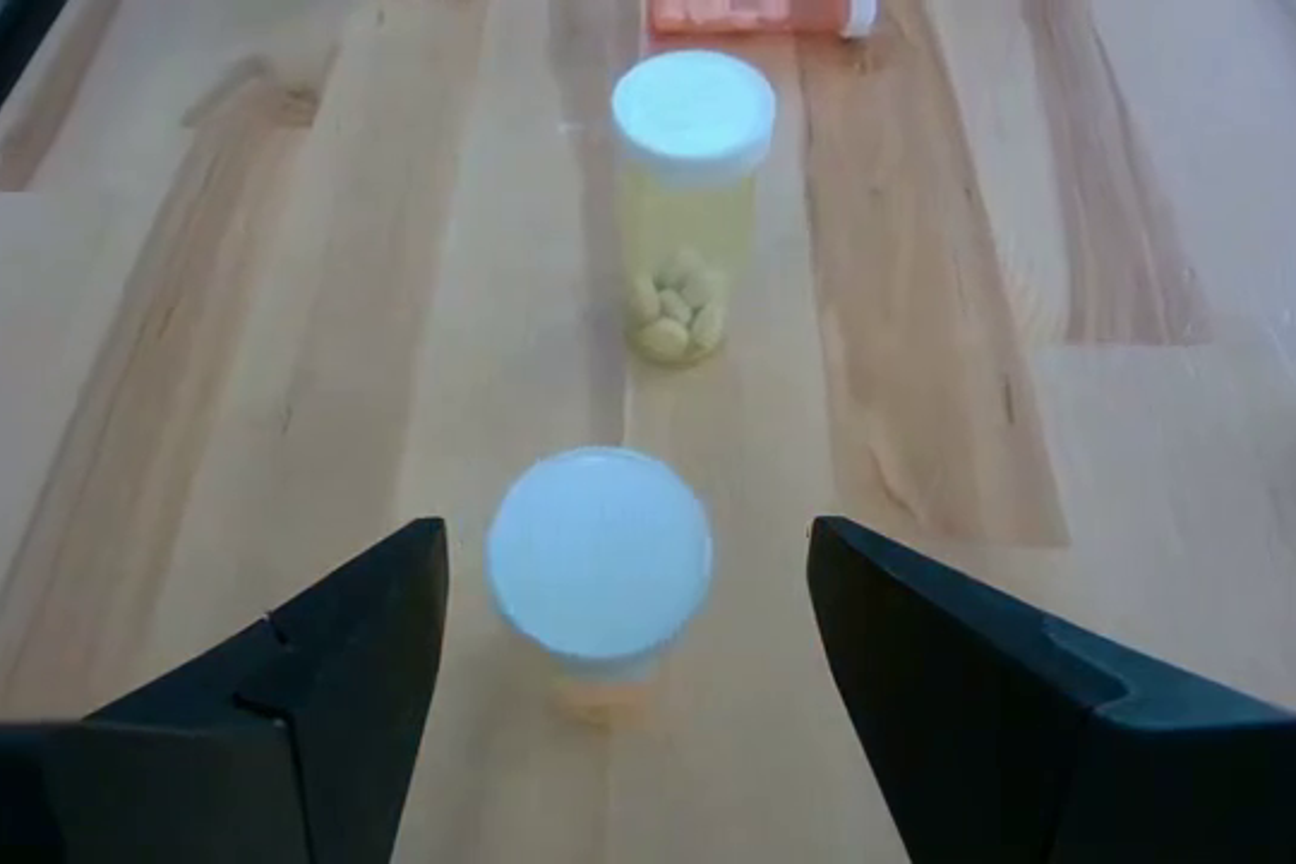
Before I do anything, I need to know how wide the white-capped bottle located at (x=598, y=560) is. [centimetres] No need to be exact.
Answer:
3 cm
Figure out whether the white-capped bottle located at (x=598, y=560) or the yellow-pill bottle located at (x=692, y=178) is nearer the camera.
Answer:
the white-capped bottle
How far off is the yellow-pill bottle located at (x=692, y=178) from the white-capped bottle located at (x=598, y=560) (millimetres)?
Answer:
70 mm
